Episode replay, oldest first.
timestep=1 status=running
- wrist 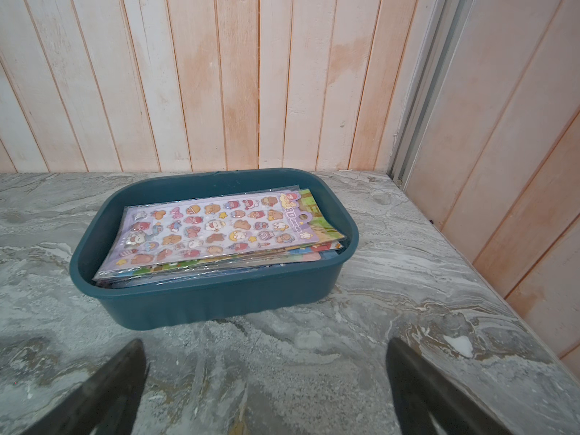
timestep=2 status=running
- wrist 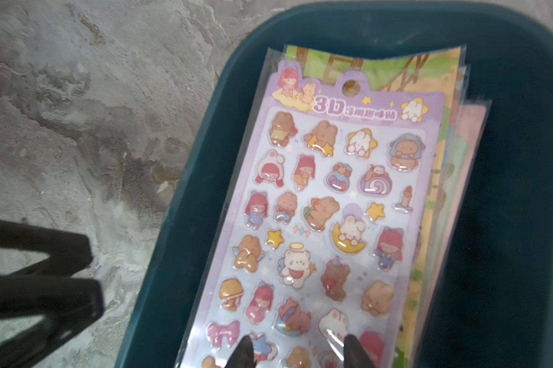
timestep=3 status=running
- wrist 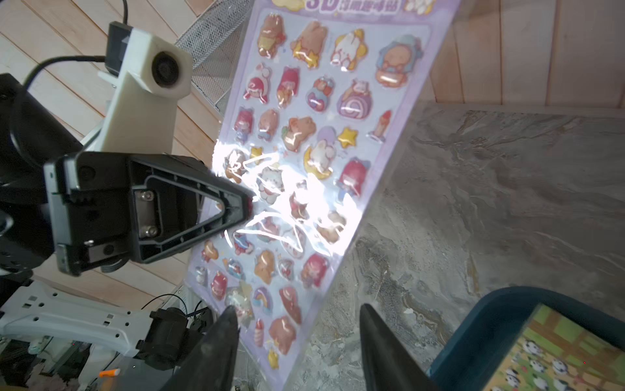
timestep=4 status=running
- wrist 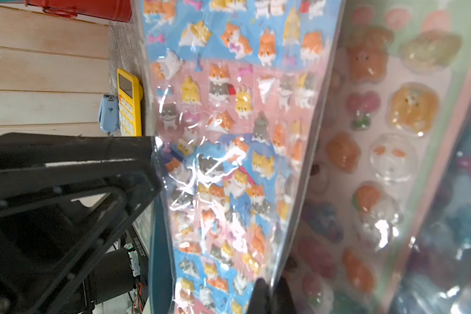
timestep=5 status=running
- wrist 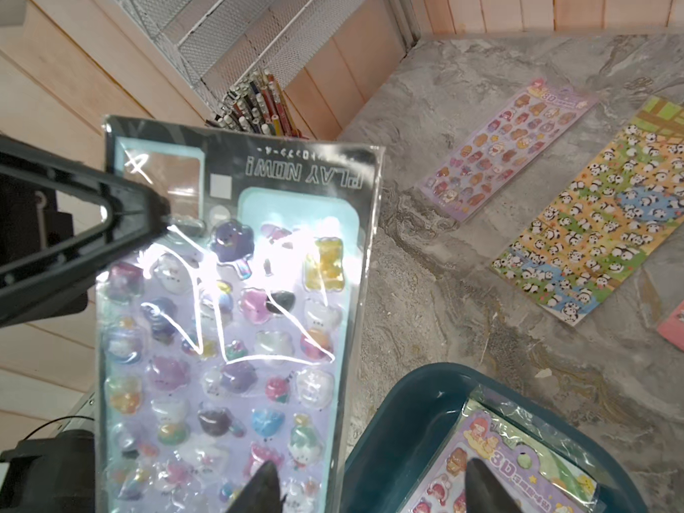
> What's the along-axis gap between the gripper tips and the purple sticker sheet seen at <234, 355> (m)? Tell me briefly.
Estimated 0.034 m.
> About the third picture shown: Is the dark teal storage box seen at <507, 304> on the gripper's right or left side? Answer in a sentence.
That's right.
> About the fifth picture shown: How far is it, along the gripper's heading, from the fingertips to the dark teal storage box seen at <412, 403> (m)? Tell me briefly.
The dark teal storage box seen at <412, 403>: 0.138 m.
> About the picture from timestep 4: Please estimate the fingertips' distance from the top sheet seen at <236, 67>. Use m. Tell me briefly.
Roughly 0.080 m.
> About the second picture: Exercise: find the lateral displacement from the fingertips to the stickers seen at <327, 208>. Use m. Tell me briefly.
Something like 0.014 m to the right.
